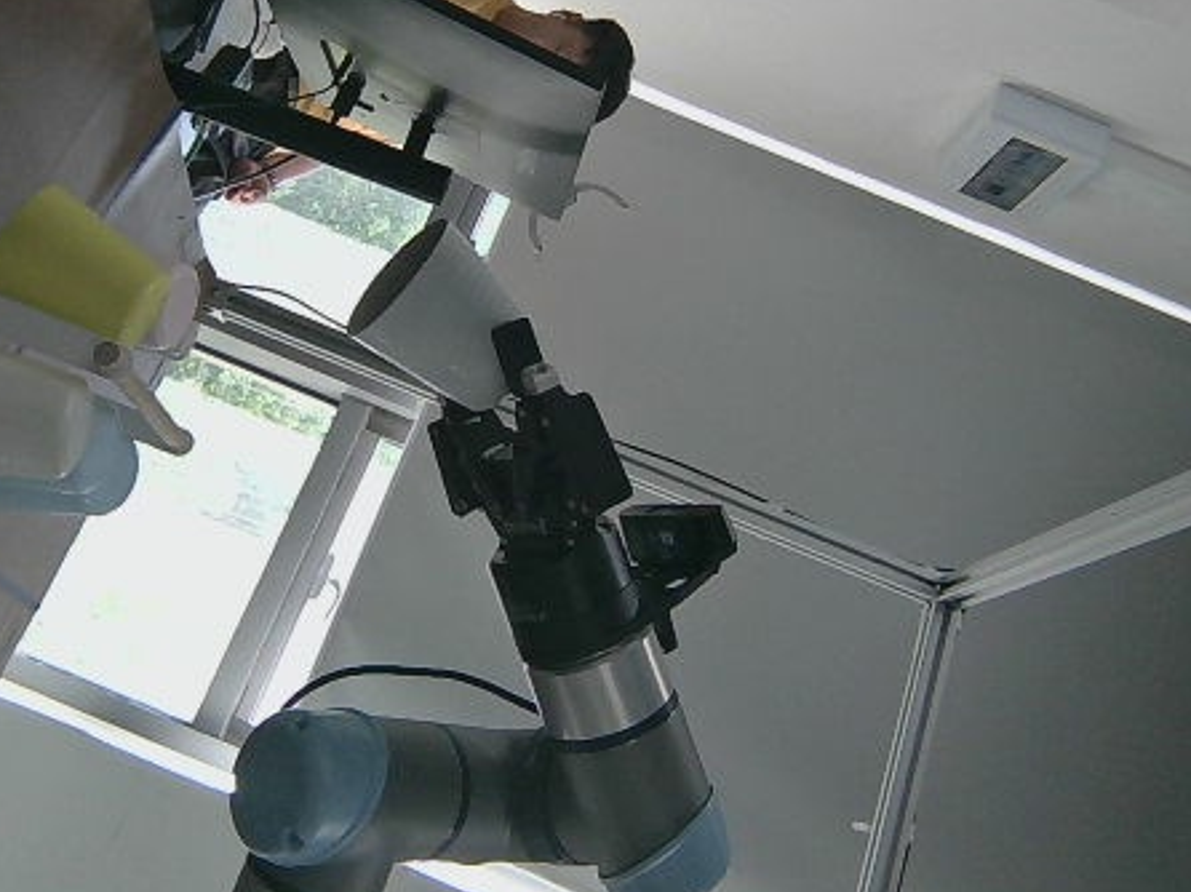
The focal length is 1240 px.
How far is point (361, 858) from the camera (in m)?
0.68
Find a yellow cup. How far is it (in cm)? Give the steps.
Location: (60, 257)
Endpoints: (3, 229), (163, 296)
Span in the image = sqrt((163 - 3)^2 + (296 - 229)^2) = 173 px
Physical span ≈ 9.1 cm
Depth = focal length * physical span / span in the image = 1240 * 9.1 / 173 = 65.2 cm
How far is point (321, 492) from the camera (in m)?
2.77
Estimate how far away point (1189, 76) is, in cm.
229.4
